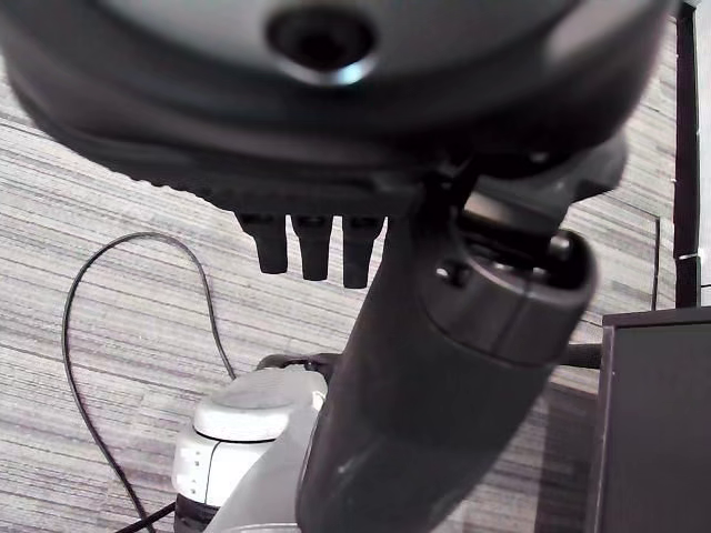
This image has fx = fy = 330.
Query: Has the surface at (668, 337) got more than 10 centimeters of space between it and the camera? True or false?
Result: true
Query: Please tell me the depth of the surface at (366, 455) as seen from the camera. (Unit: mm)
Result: 78 millimeters
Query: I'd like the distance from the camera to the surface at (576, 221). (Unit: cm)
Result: 79.3 centimeters
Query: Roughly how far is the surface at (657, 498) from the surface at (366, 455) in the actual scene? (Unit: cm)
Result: 42.9 centimeters
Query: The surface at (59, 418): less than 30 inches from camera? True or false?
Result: true
